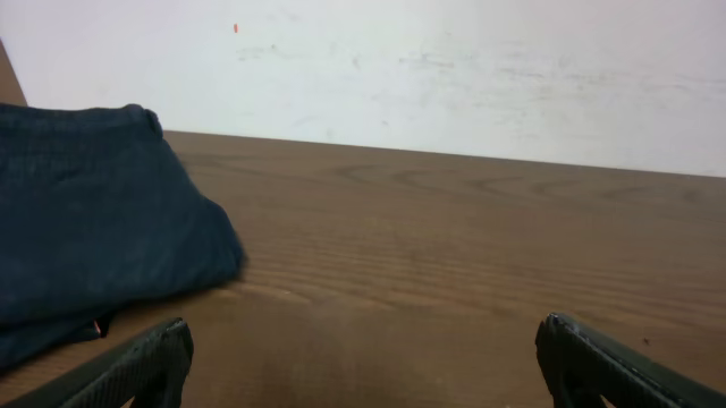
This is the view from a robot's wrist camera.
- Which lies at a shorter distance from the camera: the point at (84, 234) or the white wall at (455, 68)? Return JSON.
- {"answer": "point at (84, 234)"}
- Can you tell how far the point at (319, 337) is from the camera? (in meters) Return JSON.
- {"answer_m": 0.289}
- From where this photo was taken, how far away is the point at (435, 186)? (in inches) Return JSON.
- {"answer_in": 20.5}
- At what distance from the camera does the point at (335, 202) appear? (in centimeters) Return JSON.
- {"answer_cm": 46.2}
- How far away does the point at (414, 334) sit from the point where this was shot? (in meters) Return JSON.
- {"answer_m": 0.299}
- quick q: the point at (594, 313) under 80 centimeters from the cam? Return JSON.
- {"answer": true}
